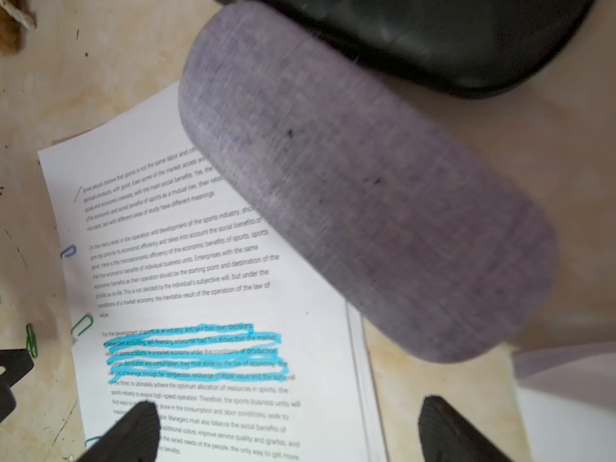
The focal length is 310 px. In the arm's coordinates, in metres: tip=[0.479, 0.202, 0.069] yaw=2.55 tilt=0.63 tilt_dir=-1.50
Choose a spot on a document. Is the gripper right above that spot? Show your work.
Document: pixel (223, 333)
Where the gripper would land: (336, 367)
Error right in the picture: about -0.067 m
Error up in the picture: about 0.009 m
Picture right, in the arm's axes = (cos(yaw), sin(yaw)) = (cos(2.55), sin(2.55)) = (-0.830, 0.558)
Picture up, in the arm's axes = (-sin(yaw), cos(yaw)) = (-0.558, -0.830)
Move = error right * picture right + error up * picture up = -0.067 * (-0.830, 0.558) + 0.009 * (-0.558, -0.830) = (0.051, -0.045) m
Goal = tip + move = (0.479, 0.202) + (0.051, -0.045) = (0.530, 0.157) m
Length of the move = sqrt(0.051^2 + (-0.045)^2) = 0.068 m
Lined up (within 0.02 m)? 0.068 >= 0.02, so no
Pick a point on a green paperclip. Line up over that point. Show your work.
Green paperclip: pixel (29, 329)
Where the gripper would land: (336, 367)
Error right in the picture: about -0.271 m
Error up in the picture: about -0.010 m, ignoring height (the point only appears above the landing spot because of the viewpoint)
Picture right, in the arm's axes = (cos(yaw), sin(yaw)) = (cos(2.55), sin(2.55)) = (-0.830, 0.558)
Picture up, in the arm's axes = (-sin(yaw), cos(yaw)) = (-0.558, -0.830)
Move = error right * picture right + error up * picture up = -0.271 * (-0.830, 0.558) + (-0.010) * (-0.558, -0.830) = (0.231, -0.143) m
Goal = tip + move = (0.479, 0.202) + (0.231, -0.143) = (0.710, 0.059) m
Length of the move = sqrt(0.231^2 + (-0.143)^2) = 0.272 m
Lined up to begin with (within 0.02 m)? 0.272 >= 0.02, so no
